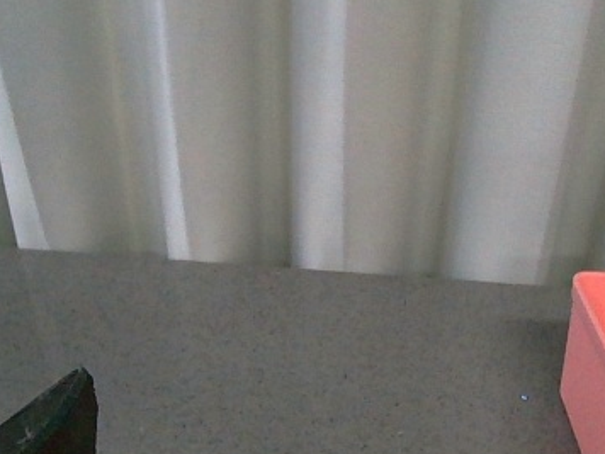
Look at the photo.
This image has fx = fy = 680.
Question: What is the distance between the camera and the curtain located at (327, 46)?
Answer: It's roughly 22.6 inches from the lens.

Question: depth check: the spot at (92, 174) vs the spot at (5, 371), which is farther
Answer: My answer is the spot at (92, 174).

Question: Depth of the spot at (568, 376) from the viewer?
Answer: About 19.6 inches.

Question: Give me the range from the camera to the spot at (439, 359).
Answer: About 22.0 inches.

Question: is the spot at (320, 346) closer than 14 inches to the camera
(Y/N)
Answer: N

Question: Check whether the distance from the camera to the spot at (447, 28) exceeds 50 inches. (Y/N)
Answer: N

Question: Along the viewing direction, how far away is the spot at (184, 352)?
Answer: It's roughly 22.6 inches from the lens.

